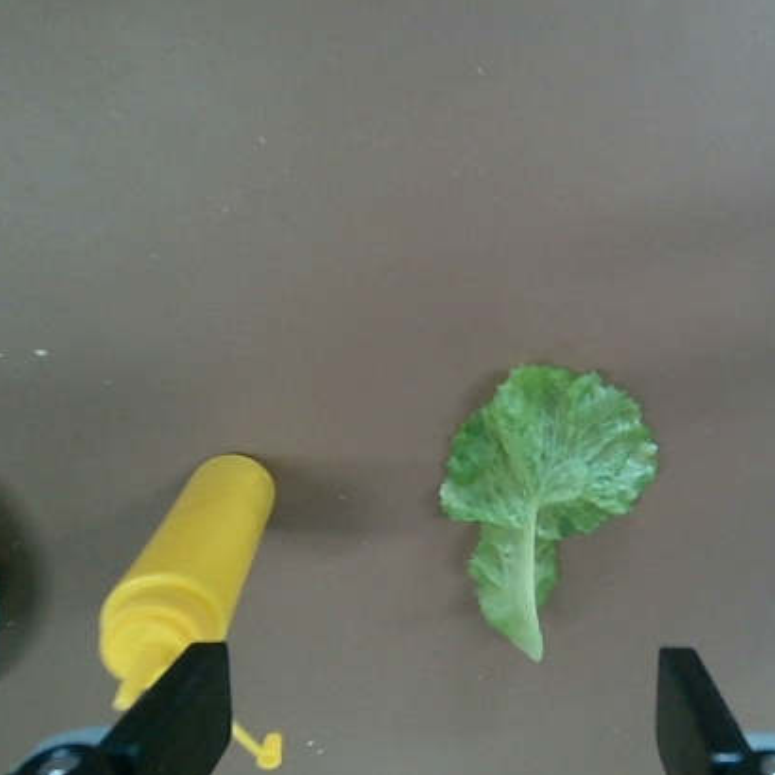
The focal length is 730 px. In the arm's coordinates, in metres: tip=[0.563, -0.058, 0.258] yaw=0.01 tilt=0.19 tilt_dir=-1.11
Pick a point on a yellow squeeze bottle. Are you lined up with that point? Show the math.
Yellow squeeze bottle: at (176, 596)
Spot straight below the gripper: (436, 375)
Gap right in the image: about -0.108 m
Gap up in the image: about -0.053 m
Image right, in the arm's axes = (cos(yaw), sin(yaw)) = (cos(0.01), sin(0.01)) = (1.000, 0.010)
Image up, in the arm's axes = (-sin(yaw), cos(yaw)) = (-0.010, 1.000)
Move = gap right * image right + gap up * image up = -0.108 * (1.000, 0.010) + (-0.053) * (-0.010, 1.000) = (-0.107, -0.054) m
New position = tip + move = (0.563, -0.058) + (-0.107, -0.054) = (0.456, -0.112) m
Distance to move = sqrt((-0.107)^2 + (-0.054)^2) = 0.120 m
Lined up (within 0.02 m)? 0.120 >= 0.02, so no
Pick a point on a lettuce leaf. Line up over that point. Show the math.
Lettuce leaf: at (554, 458)
Spot straight below the gripper: (436, 375)
Gap right in the image: about 0.065 m
Gap up in the image: about -0.046 m
Image right, in the arm's axes = (cos(yaw), sin(yaw)) = (cos(0.01), sin(0.01)) = (1.000, 0.010)
Image up, in the arm's axes = (-sin(yaw), cos(yaw)) = (-0.010, 1.000)
Move = gap right * image right + gap up * image up = 0.065 * (1.000, 0.010) + (-0.046) * (-0.010, 1.000) = (0.065, -0.045) m
New position = tip + move = (0.563, -0.058) + (0.065, -0.045) = (0.628, -0.103) m
Distance to move = sqrt(0.065^2 + (-0.045)^2) = 0.079 m
Lined up to begin with (within 0.02 m)? 0.079 >= 0.02, so no
